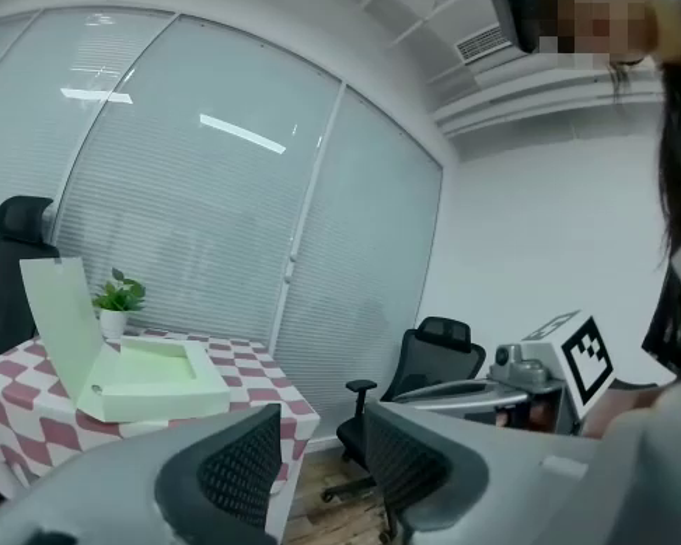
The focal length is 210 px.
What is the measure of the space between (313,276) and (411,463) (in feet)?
3.497

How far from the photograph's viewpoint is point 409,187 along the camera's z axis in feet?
4.981

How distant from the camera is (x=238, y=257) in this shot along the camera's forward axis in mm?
899

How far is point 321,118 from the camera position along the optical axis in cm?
110.8

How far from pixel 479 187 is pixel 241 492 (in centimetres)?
221.6

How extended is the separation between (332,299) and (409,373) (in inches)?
27.85

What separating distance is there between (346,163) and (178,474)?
137.5 centimetres

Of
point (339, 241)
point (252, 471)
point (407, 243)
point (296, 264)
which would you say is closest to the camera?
point (252, 471)

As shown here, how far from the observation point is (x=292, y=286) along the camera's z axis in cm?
104.1

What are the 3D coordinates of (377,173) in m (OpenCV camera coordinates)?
(0.244, -0.653, 1.344)

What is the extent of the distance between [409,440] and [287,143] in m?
1.229

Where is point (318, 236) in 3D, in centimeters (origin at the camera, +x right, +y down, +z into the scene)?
(-11.3, -19.4, 111.8)

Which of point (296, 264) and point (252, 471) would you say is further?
point (296, 264)

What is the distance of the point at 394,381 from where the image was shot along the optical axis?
1214 millimetres

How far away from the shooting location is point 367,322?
1.327 metres

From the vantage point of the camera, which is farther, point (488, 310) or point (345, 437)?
point (488, 310)

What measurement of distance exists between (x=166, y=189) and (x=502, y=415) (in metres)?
1.133

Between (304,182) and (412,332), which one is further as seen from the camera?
(412,332)

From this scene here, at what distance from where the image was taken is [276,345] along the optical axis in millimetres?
993

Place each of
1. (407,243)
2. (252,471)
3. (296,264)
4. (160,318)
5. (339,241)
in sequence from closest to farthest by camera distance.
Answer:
(252,471), (160,318), (296,264), (339,241), (407,243)

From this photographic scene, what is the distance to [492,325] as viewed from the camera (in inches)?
49.34

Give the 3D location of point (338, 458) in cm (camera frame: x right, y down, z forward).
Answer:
(0.5, 123.2, 108.8)

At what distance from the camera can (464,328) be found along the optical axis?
113.2cm
